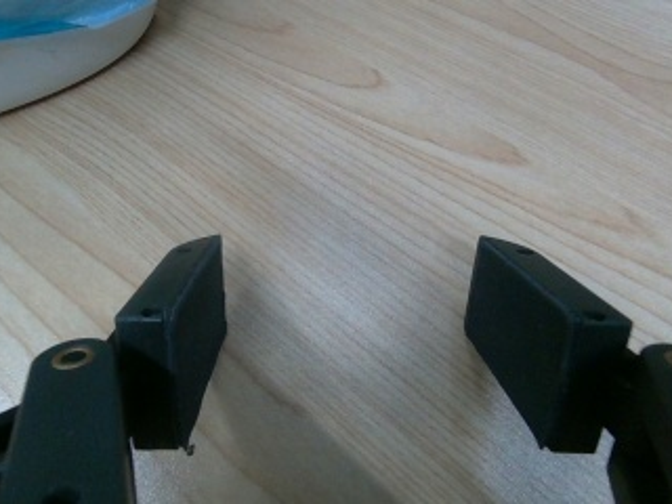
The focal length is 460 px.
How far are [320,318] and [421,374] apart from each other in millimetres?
27

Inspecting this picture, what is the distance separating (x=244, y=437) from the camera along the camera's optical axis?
0.325 feet

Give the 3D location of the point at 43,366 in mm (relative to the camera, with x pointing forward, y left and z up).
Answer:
(59, 40, -16)

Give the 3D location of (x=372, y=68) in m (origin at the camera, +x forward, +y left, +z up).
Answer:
(0.159, -0.012, 0.063)

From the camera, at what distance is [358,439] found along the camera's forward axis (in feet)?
0.330

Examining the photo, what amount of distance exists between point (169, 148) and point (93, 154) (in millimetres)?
23

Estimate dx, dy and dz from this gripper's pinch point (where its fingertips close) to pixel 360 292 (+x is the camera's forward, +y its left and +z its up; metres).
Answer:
(0.005, -0.006, -0.002)

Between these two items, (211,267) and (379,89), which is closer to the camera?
(211,267)

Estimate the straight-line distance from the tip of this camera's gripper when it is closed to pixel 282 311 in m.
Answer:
0.015

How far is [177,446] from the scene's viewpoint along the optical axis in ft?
0.224

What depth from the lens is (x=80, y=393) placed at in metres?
0.055

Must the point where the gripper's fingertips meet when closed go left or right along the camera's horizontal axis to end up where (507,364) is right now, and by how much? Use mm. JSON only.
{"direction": "right", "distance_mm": 30}

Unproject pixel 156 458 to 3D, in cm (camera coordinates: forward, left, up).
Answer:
(9.5, 3.9, -4.5)

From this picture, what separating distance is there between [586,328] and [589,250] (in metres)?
0.069

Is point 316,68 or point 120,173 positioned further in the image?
point 316,68

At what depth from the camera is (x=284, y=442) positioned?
99 millimetres

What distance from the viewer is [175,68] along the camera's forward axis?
155 millimetres

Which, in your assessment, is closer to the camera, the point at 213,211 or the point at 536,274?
the point at 536,274

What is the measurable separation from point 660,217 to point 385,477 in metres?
0.106

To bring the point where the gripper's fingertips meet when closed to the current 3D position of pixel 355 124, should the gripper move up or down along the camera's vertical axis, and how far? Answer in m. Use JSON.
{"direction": "up", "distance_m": 0.049}

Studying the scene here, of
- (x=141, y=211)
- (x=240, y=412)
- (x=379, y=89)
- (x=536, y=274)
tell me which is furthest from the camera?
(x=379, y=89)

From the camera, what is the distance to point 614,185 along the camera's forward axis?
139 mm

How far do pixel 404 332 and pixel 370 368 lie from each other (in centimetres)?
1.2

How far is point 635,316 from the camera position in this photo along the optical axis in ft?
0.391

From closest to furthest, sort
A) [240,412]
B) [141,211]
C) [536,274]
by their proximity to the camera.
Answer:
[536,274], [240,412], [141,211]

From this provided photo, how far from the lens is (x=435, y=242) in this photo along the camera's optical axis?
0.126 m

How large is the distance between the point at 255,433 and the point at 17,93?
12.7 centimetres
